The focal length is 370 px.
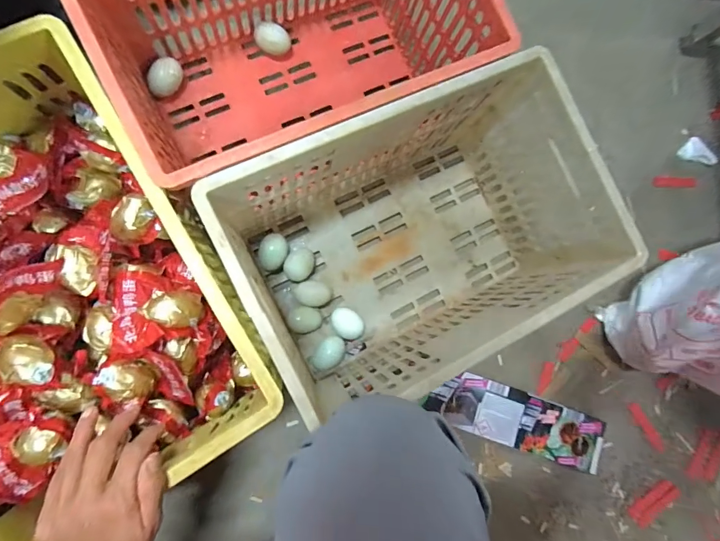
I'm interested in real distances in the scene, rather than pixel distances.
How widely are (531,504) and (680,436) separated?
1.090 ft

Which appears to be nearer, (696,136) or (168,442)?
(168,442)

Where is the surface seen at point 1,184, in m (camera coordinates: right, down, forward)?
(-0.408, -0.098, 0.417)

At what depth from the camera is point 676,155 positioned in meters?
0.739

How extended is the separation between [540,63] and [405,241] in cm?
31.9

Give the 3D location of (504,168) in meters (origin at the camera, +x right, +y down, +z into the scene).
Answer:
(0.239, -0.168, 0.605)

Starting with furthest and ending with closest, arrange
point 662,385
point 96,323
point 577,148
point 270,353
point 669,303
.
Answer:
point 662,385 → point 669,303 → point 577,148 → point 96,323 → point 270,353

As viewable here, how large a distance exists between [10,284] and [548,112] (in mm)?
630

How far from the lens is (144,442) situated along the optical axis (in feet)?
1.167

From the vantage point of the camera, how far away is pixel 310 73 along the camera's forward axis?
0.640m

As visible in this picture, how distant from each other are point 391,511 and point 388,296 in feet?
1.243

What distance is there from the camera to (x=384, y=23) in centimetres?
66.8

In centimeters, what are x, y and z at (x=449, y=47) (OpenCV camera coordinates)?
(13.7, -34.1, 56.1)

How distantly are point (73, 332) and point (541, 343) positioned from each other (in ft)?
2.286

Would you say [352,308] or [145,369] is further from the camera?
[352,308]

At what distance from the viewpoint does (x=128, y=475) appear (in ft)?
1.079

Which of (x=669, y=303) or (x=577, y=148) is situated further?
(x=669, y=303)

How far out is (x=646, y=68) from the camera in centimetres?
82.2

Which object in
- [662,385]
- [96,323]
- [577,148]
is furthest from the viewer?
[662,385]

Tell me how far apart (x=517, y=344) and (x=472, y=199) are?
0.913 ft

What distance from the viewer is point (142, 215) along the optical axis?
1.364ft

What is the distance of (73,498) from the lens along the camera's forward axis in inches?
12.50

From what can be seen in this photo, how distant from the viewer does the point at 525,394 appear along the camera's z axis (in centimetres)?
65.8
